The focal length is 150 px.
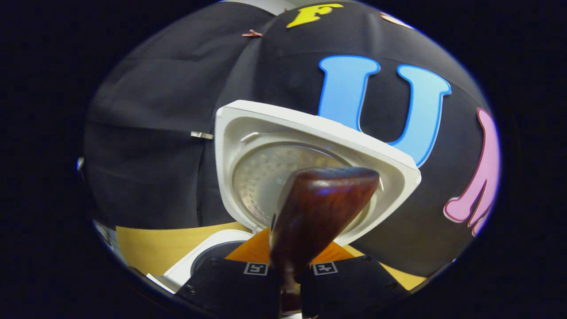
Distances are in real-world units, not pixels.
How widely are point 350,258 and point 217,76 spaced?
0.370 metres

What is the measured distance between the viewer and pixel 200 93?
247 mm

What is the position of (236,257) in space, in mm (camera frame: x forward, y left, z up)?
(73, 33, -73)

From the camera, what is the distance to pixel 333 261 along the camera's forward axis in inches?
2.60

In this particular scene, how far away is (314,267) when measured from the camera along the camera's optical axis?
0.201 feet

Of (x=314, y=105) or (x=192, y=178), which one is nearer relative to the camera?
(x=314, y=105)

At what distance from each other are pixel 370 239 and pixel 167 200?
68.8 cm

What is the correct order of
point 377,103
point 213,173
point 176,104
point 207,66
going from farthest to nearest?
point 213,173 > point 176,104 > point 207,66 > point 377,103

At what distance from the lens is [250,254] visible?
0.079 metres

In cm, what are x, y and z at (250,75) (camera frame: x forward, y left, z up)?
(21.3, 6.3, 18.6)

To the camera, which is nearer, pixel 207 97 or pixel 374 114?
pixel 374 114

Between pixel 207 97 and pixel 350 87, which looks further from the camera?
pixel 207 97

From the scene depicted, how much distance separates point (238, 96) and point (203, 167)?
27.3 centimetres

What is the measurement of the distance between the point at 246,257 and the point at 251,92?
27.2cm

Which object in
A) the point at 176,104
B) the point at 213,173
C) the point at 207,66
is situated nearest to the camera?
the point at 207,66

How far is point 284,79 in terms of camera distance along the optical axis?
0.205 m

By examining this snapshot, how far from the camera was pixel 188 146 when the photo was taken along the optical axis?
0.341m

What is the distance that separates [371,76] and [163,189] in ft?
2.241

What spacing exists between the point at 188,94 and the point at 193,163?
0.237 m

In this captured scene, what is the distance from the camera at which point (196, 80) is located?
229mm

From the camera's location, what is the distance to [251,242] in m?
0.096

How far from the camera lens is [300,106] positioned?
223 mm

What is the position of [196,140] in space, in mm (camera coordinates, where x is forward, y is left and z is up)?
(320, 230, 68)
